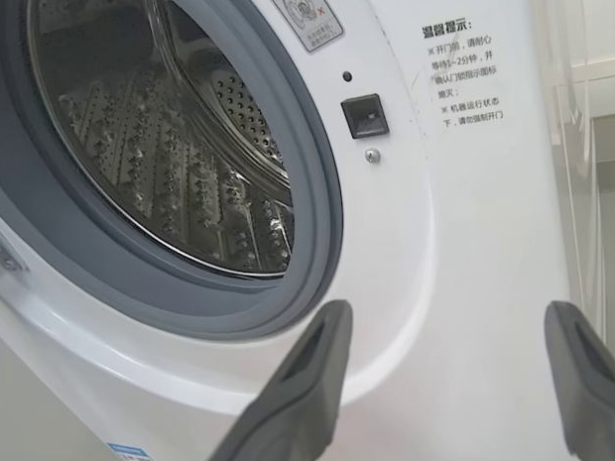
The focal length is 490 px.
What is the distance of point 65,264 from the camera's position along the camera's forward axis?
463mm

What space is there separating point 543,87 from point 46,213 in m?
0.417

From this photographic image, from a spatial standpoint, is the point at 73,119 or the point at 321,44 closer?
the point at 321,44

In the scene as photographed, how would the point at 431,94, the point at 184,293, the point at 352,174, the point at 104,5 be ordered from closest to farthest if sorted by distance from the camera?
the point at 431,94 < the point at 352,174 < the point at 184,293 < the point at 104,5

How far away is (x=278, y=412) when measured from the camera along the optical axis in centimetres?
7.5

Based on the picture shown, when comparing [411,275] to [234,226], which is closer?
[411,275]

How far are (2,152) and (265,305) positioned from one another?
242 mm

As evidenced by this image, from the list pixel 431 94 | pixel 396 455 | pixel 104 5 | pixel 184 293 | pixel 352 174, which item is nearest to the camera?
pixel 431 94

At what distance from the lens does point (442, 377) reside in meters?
0.311

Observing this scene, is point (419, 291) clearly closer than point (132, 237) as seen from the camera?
Yes

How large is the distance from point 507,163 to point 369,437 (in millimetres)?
270

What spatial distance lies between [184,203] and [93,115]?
0.136 m

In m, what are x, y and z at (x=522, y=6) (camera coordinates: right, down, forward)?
(0.081, -0.087, 0.175)

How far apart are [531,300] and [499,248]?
0.037 m

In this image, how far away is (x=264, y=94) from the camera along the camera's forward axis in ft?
0.887

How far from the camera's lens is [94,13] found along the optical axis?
0.587 metres

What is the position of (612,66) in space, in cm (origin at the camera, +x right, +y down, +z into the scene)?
(56.6, -31.3, 81.4)

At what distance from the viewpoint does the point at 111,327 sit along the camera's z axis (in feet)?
1.627

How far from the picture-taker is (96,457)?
0.829 m

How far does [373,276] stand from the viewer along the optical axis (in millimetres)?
314

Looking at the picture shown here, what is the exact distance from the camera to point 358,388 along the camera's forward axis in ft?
1.197

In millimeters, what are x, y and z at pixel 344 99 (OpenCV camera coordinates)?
(19, -66, 252)

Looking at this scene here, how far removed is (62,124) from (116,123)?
131mm
